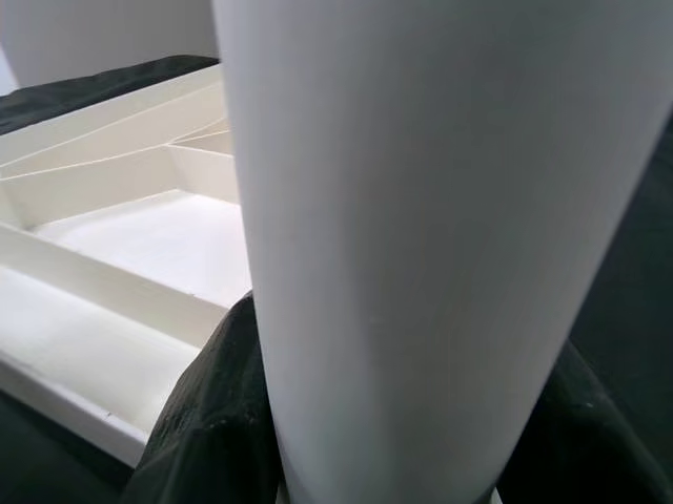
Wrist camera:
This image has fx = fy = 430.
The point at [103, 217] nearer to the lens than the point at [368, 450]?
no
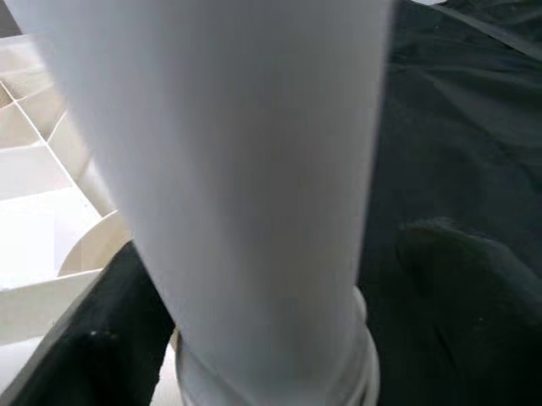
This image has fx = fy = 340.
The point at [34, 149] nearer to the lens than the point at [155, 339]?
no
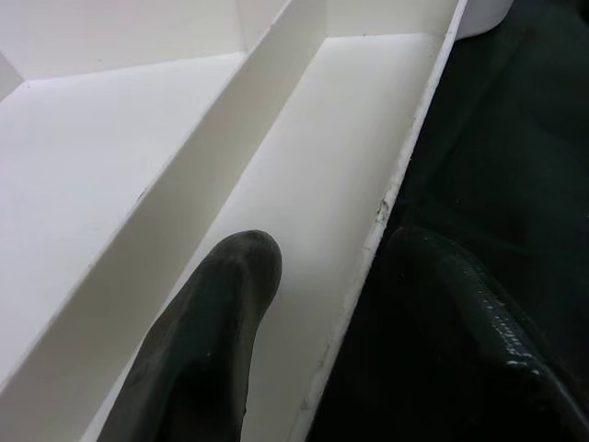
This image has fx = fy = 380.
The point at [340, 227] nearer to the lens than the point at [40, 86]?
yes
